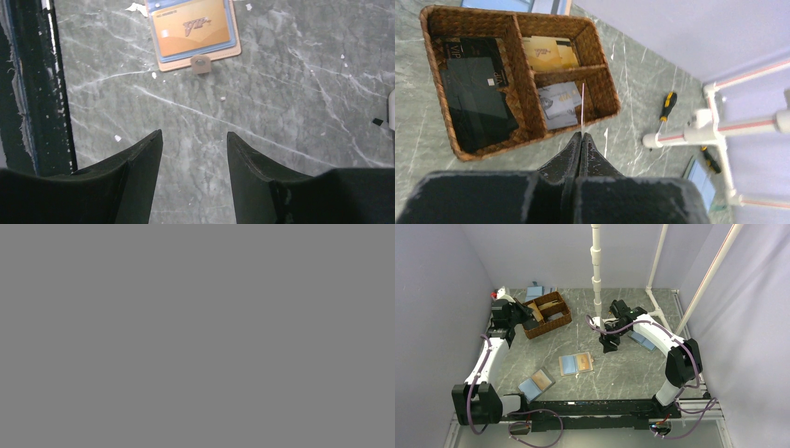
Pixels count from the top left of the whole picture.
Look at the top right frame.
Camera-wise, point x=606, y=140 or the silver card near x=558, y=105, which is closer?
silver card near x=558, y=105

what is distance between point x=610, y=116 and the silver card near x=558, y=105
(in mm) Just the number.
103

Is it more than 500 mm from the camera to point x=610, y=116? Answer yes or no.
No

